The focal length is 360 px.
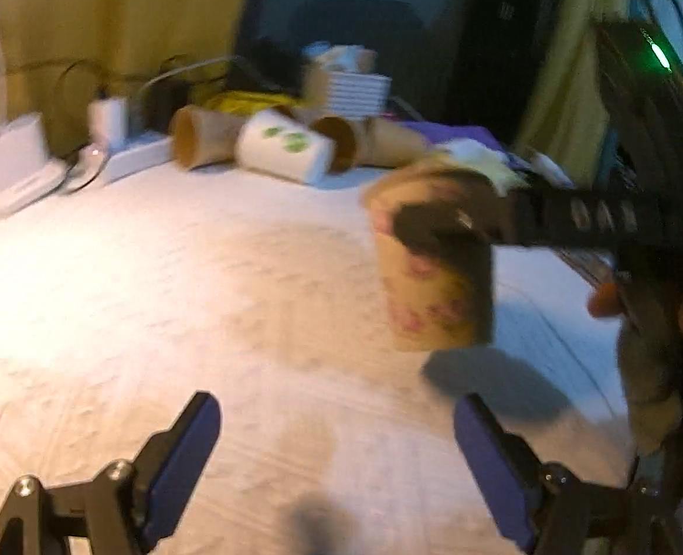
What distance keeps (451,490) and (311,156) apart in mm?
305

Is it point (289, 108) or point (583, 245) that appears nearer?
point (583, 245)

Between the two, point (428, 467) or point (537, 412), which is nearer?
point (428, 467)

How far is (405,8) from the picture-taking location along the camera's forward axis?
681 millimetres

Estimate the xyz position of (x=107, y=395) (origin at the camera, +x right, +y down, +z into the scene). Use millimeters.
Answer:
(-113, 55, 140)

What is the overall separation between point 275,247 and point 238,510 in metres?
0.190

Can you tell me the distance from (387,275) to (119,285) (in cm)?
16.7

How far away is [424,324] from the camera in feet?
0.513

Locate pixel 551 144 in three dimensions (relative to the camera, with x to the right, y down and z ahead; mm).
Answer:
(631, -412, 894)

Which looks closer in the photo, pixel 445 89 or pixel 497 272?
pixel 497 272

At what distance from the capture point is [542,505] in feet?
0.201

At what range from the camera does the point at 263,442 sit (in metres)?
0.144

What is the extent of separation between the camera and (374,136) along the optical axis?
409 millimetres

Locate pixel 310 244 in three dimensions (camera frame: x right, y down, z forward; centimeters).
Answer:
(-2.4, -2.6, 27.9)

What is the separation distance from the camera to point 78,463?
108 mm

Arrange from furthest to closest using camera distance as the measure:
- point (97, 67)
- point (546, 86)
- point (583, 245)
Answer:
point (546, 86), point (97, 67), point (583, 245)

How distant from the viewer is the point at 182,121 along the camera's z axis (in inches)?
13.66

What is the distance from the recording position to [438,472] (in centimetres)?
14.7

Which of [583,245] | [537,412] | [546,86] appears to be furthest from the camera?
[546,86]

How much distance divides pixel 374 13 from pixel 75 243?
2.424ft

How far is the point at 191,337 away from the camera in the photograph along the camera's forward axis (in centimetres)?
18.2

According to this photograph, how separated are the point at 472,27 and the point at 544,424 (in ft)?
3.546

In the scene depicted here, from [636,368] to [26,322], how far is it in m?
0.325
